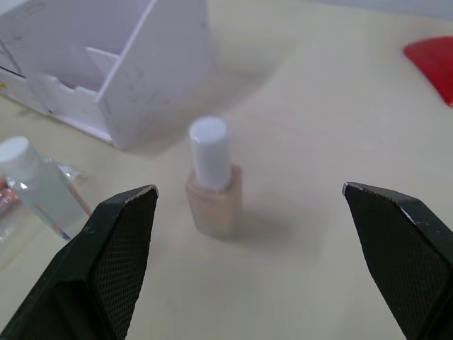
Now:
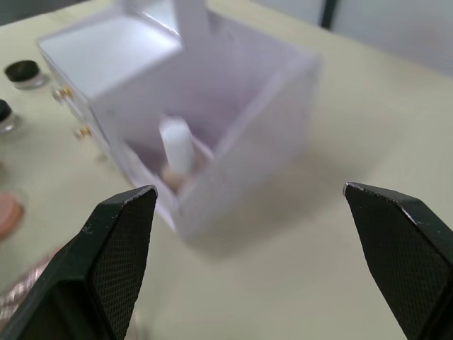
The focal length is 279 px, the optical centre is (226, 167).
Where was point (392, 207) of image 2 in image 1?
on the gripper
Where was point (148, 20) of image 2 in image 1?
out of view
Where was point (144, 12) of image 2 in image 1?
out of view
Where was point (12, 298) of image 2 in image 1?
out of view
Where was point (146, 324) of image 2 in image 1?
hidden
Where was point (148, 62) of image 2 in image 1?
out of view
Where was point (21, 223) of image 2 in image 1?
out of view
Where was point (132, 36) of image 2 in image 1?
out of view
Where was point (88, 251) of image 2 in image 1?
on the gripper
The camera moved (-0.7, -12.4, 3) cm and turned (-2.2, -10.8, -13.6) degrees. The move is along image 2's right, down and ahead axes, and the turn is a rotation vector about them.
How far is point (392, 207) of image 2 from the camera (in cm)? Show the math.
In image 1: it moves with the camera, so can't triangulate
Depth ≈ 7.3 cm
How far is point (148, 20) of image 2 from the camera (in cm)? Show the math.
In image 1: out of view, so can't triangulate
Depth ≈ 35.3 cm
